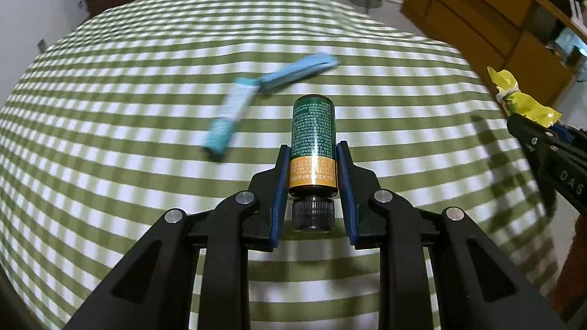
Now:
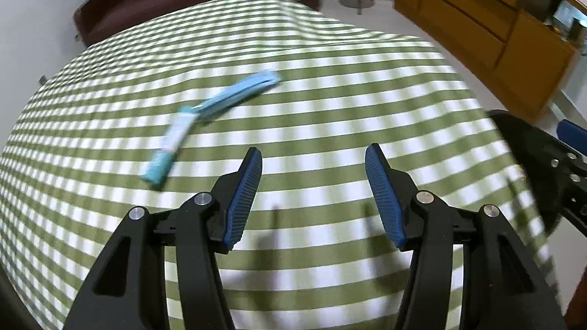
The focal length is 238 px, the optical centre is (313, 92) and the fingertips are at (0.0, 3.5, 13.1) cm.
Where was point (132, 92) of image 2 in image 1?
[170, 58]
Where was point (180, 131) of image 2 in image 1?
[242, 101]
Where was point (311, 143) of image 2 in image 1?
[372, 122]
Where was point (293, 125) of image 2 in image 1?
[353, 105]
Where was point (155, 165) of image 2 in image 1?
[217, 133]
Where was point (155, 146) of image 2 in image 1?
[210, 114]
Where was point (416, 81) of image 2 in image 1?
[450, 81]
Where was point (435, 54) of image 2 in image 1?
[461, 60]
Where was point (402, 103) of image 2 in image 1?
[441, 97]
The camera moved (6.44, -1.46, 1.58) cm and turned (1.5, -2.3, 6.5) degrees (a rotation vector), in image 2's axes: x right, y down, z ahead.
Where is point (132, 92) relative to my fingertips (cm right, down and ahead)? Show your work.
In image 1: (170, 58)
Lens distortion: too large to triangulate
Estimated depth: about 23.1 cm
Right of the camera: about -22.5 cm
Down from the camera: about 0.0 cm
From the fingertips = (right, down, depth) - fingertips = (-22.5, 0.0, 23.1) - (0.0, 3.5, 13.1) = (-22.5, -3.5, 10.0) cm
If I closed now, would that point be between the fingertips? no
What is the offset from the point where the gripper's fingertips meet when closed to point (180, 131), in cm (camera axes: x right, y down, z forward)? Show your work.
In image 1: (242, 101)
Lens distortion: too large to triangulate
Estimated depth: about 18.3 cm
Right of the camera: about -11.6 cm
Down from the camera: about 3.4 cm
From the fingertips = (right, down, depth) - fingertips = (-11.6, 3.4, 18.3) - (0.0, 3.5, 13.1) = (-11.6, -0.1, 5.2) cm
If I closed now, would that point be between the fingertips? no
